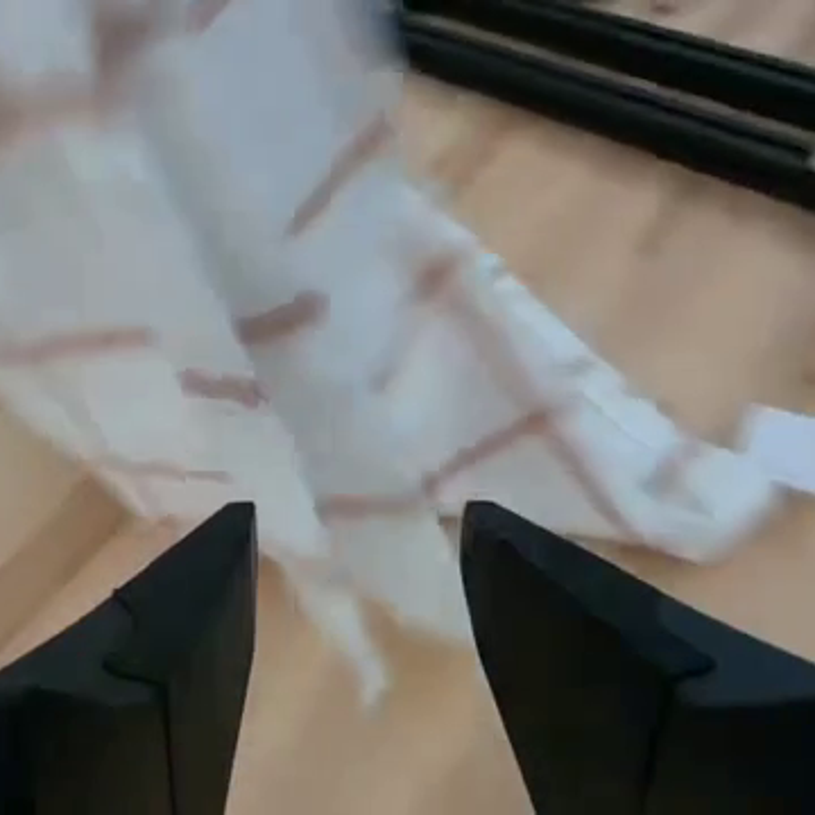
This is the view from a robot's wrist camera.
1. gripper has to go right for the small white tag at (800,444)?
yep
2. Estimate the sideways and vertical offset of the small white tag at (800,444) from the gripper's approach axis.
0.179 metres to the right, 0.049 metres down
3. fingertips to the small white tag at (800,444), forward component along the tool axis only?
around 0.159 metres
